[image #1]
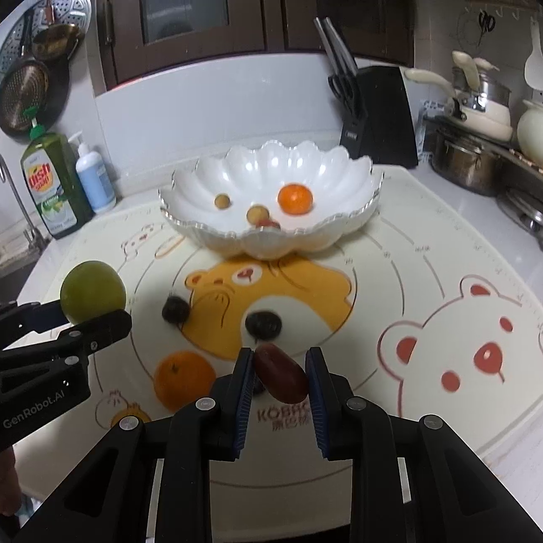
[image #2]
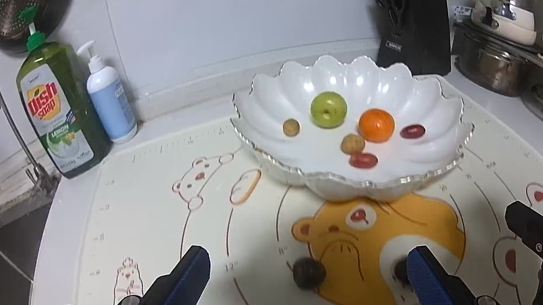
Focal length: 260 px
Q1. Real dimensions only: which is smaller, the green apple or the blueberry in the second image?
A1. the blueberry

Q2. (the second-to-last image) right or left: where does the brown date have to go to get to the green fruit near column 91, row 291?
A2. left

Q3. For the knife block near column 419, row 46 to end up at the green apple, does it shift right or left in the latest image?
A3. left

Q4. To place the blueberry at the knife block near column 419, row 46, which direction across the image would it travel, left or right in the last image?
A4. right

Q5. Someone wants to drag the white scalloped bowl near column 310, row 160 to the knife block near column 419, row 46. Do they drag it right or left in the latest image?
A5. right

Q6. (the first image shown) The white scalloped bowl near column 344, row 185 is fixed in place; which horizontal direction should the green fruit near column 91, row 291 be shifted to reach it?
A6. right

